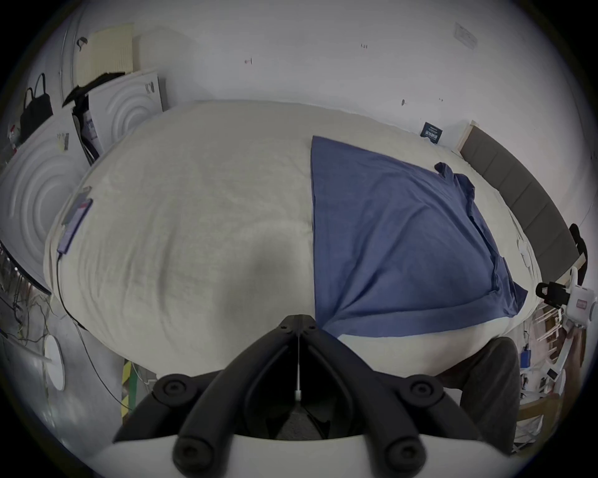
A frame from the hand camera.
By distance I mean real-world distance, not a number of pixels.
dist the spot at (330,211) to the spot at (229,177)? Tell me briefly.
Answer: They're about 7.9 inches apart.
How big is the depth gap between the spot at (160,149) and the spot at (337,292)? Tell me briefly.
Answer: Just about 5.6 inches.
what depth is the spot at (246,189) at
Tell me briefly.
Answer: It's about 11.5 inches away.
